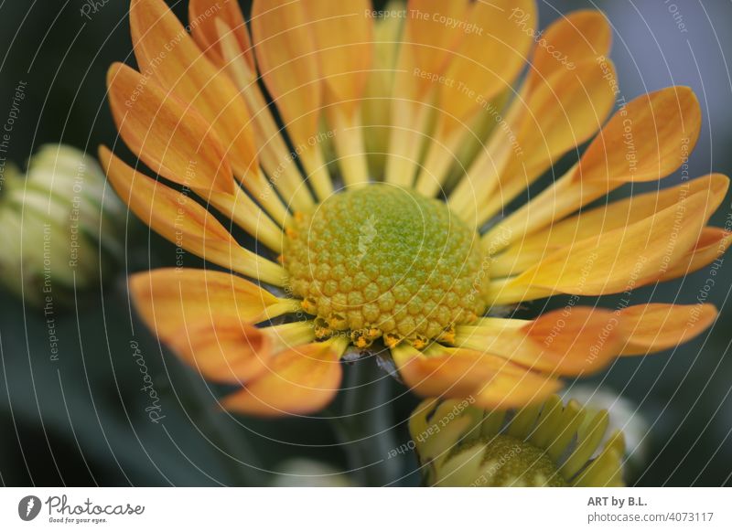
Hey, how wide's the disc floret at pixel (385, 267) (centimeters)? Digits only.
1.6
Report the longest visible dimension of the flower bud at pixel (515, 445). (in centimeters) Digits only.
1.6
distance camera the disc floret at pixel (385, 267)
(in centimeters) Digits only.
8.1
